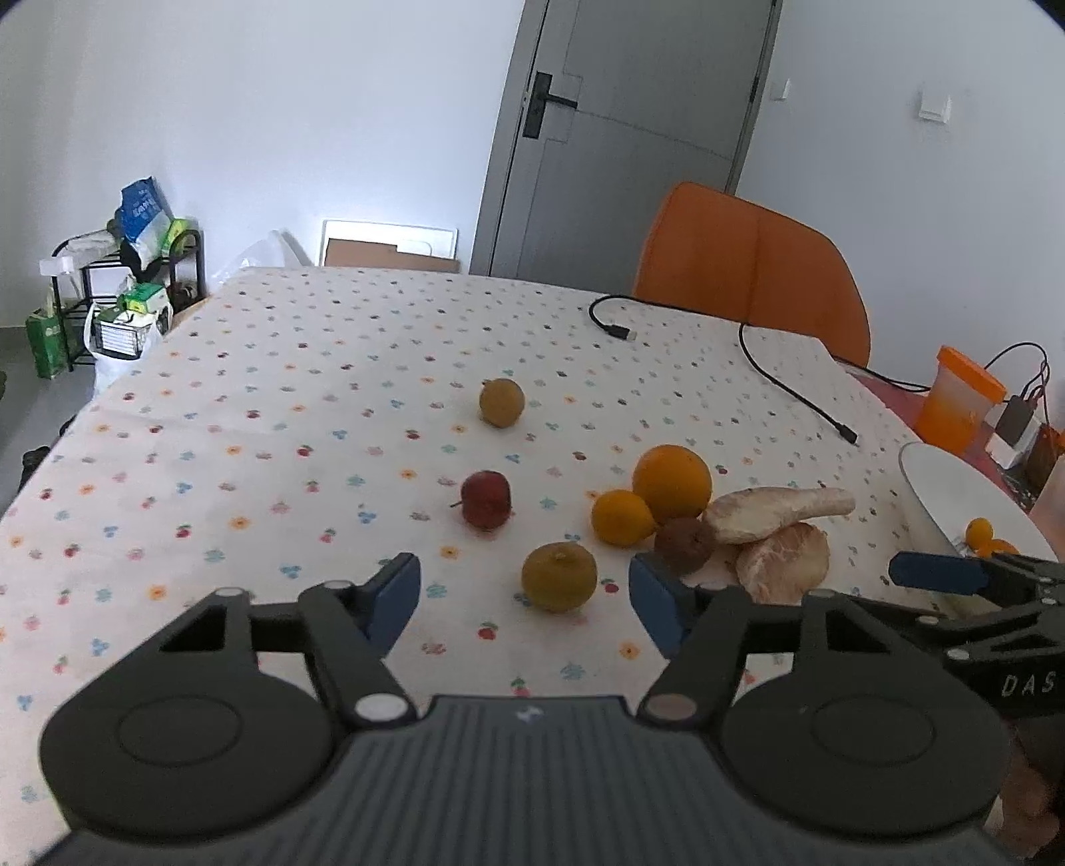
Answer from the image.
**farther from camera: the yellow-green citrus or the red fruit at pixel (486,500)?**
the red fruit

**Which lies at the greater depth: the grey door or the brown fruit at pixel (686,543)?**
the grey door

**open gripper how much for the yellow-green citrus in cm?**
~2.8 centimetres

**Which of the yellowish fruit at pixel (501,402) and the cluttered shelf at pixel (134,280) is at the greater distance from the camera?**
the cluttered shelf

**Is the breadth of the red fruit at pixel (486,500) smaller than 0.9 centimetres?**
no

